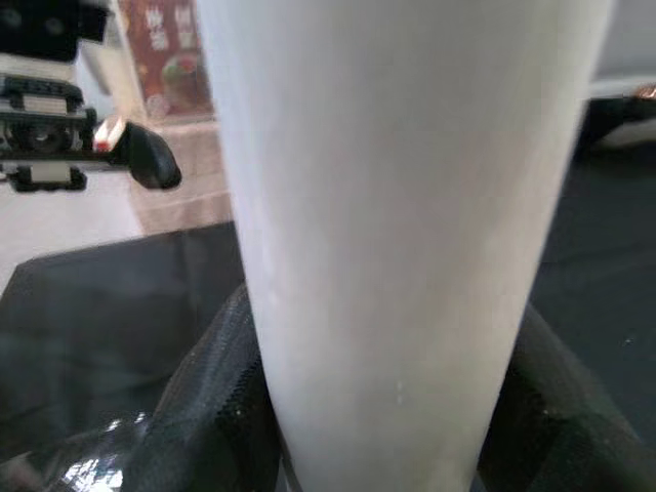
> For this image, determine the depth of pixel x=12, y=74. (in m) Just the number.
0.220
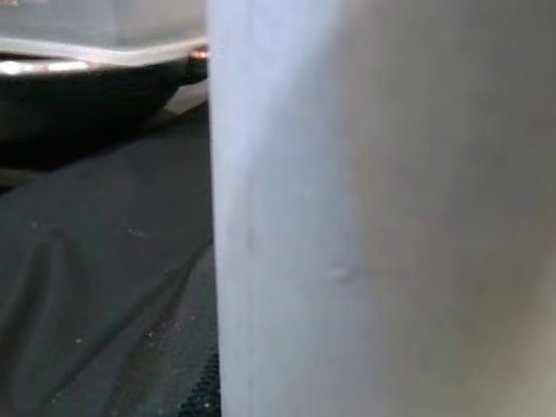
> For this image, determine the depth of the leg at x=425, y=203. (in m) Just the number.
0.050
